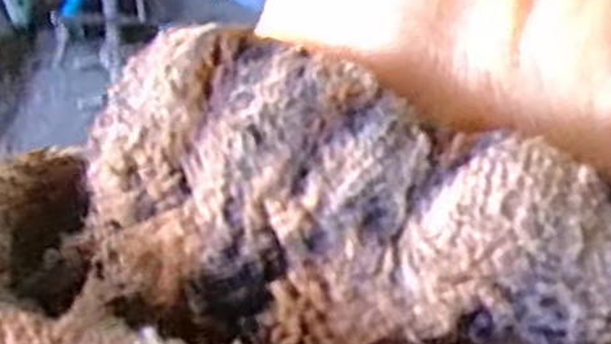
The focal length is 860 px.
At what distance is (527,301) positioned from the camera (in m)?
0.081

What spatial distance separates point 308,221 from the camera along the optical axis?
8.7 centimetres

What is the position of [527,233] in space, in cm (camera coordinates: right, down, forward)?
(2.1, 0.6, 8.1)

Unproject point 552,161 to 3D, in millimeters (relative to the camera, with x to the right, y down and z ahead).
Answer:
(25, -1, 85)

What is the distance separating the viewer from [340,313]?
0.281 ft

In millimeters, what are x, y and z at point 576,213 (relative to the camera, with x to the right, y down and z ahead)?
(27, 4, 83)

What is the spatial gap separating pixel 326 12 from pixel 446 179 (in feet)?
0.091

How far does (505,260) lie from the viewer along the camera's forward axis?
0.081m

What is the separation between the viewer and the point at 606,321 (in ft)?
0.275

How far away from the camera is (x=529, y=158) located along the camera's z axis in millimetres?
85

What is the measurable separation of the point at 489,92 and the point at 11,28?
95.1 centimetres

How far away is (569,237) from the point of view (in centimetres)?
8.2

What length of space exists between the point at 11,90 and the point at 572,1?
92.5 cm

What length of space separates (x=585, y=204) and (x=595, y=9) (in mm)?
24

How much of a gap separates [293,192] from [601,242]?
3.1 cm

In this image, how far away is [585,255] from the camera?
83 mm

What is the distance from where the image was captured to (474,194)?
0.274 feet
